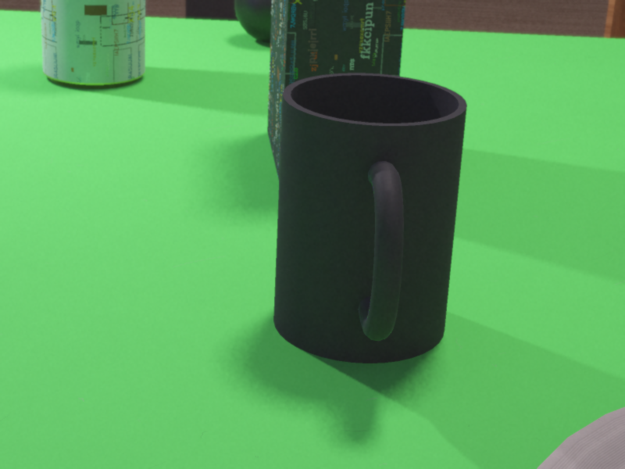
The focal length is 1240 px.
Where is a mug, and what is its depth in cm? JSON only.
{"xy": [343, 215], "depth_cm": 44.8}
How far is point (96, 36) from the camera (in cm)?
77.2
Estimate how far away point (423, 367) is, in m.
0.469
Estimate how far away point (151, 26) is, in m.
0.951
